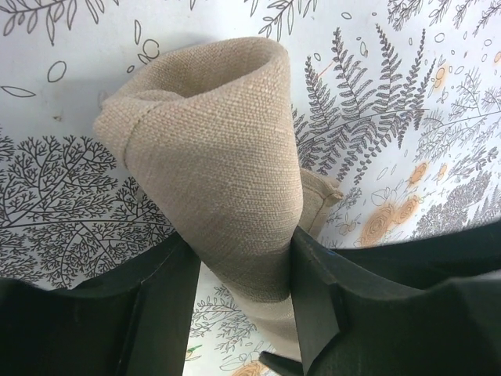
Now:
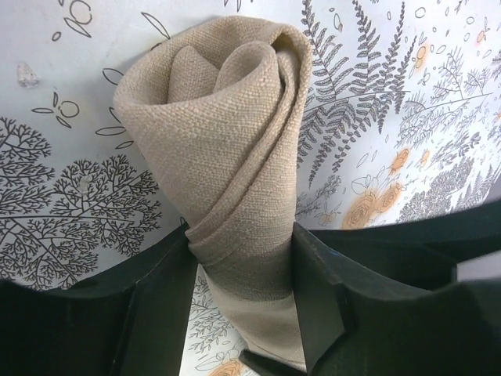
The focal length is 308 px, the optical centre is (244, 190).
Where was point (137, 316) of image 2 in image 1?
on the gripper
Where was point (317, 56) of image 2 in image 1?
[344, 80]
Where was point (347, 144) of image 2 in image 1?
[368, 158]
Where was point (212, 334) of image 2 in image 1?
[237, 336]
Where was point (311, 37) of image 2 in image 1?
[340, 63]
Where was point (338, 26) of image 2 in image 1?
[364, 52]
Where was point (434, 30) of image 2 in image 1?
[453, 52]
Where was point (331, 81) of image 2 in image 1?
[356, 102]
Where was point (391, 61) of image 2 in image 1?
[412, 82]
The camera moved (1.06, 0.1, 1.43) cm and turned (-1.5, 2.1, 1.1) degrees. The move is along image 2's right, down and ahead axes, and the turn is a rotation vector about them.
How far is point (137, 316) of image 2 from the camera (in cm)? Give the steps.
Same point in image 1: it moves with the camera, so can't triangulate
Estimated depth ≈ 6.6 cm
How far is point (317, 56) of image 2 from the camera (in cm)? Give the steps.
Same point in image 1: (344, 80)
Lens distortion: small
With the camera's turn undone = (344, 80) rotated by (1.5, -2.1, -1.1) degrees = (330, 70)
Shift in y = 70 − 56 = 14 px
Pixels from centre = 70 − 190 = -120 px
Depth = (focal length × move down − pixels from centre × move ahead) ÷ shift = (308 × 0.1 − (-120) × 1.43) ÷ 14 = (30.8 − (-171.6)) ÷ 14 = 202.4 ÷ 14 = 14.5 cm
